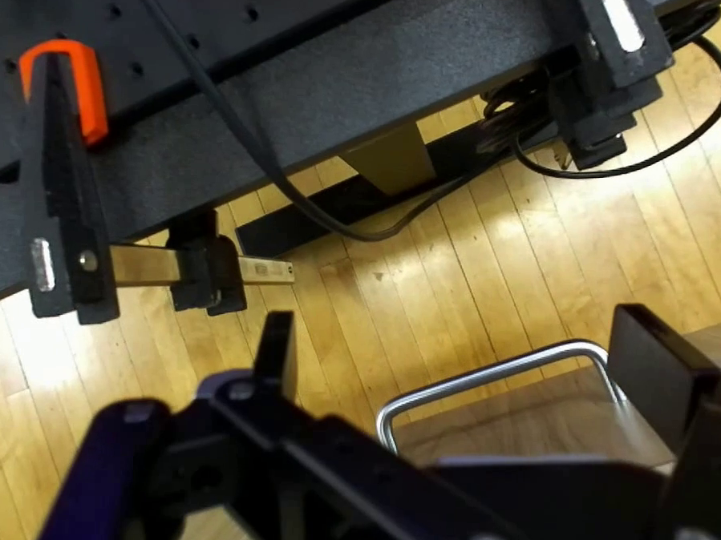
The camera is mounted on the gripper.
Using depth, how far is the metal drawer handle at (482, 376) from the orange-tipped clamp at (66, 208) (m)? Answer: Around 0.182 metres
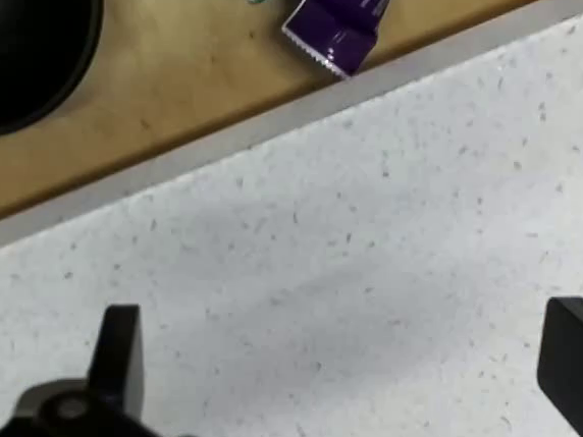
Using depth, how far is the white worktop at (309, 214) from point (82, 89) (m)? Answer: Around 0.180 metres
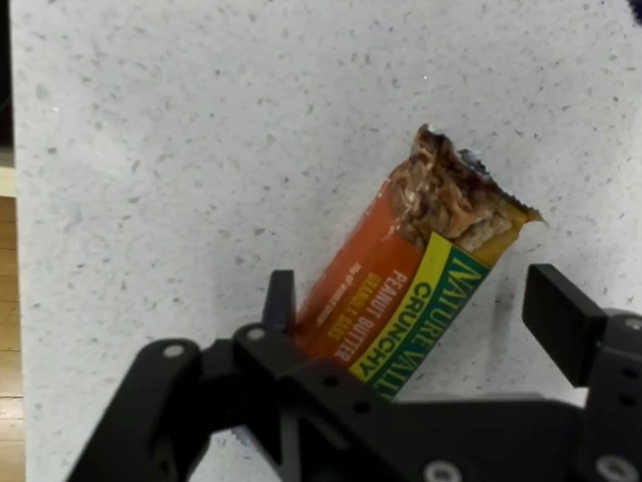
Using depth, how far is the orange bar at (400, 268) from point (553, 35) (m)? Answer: Around 0.093 metres
